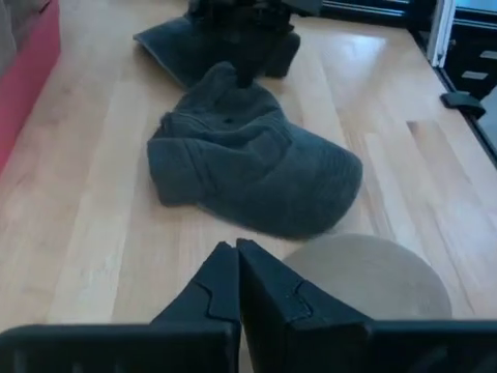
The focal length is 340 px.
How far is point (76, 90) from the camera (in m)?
0.400
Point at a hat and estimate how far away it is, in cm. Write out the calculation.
Location: (236, 162)
Opposite edges: (169, 113), (326, 229)
Span in pixels = √((326 - 169)² + (229 - 113)²) = 195 px
Physical span ≈ 18.5 cm
Distance from the camera = focal length · physical span / span in pixels = 340 · 18.5 / 195 = 32.3 cm
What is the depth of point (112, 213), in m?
0.308
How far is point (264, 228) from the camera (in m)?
0.310
